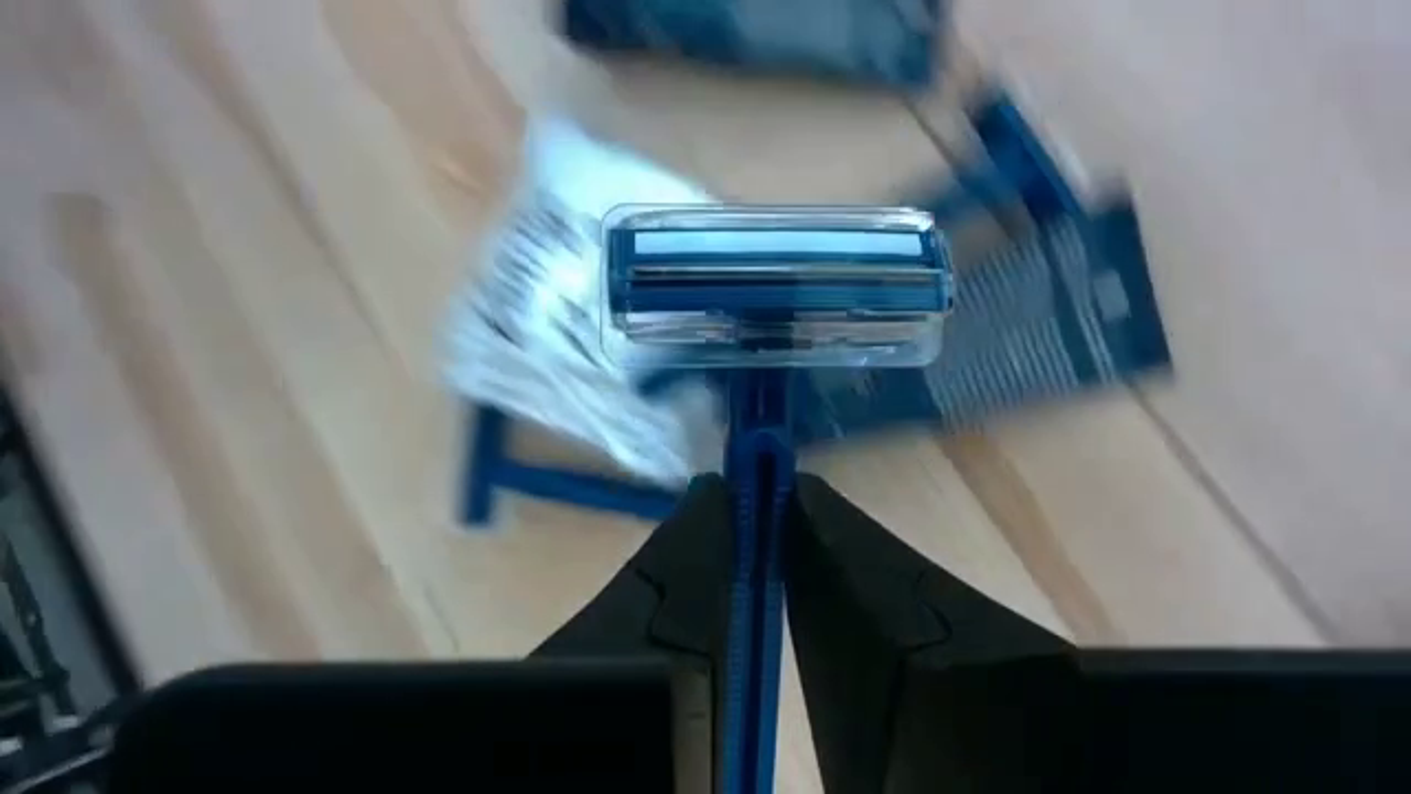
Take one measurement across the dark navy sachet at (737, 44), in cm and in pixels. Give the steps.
Real span: about 9.4 cm
Opposite edges: (585, 44), (935, 44)
Span in the image = 935 - 585 = 350 px
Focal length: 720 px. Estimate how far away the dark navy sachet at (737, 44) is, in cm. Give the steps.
Depth = focal length * real span / span in the image = 720 * 9.4 / 350 = 19.3 cm
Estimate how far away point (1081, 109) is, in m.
0.172
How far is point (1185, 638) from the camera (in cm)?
16.6
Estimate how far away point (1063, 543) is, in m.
0.175
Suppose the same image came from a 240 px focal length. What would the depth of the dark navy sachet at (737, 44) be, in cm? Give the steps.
Depth = focal length * real span / span in the image = 240 * 9.4 / 350 = 6.4 cm
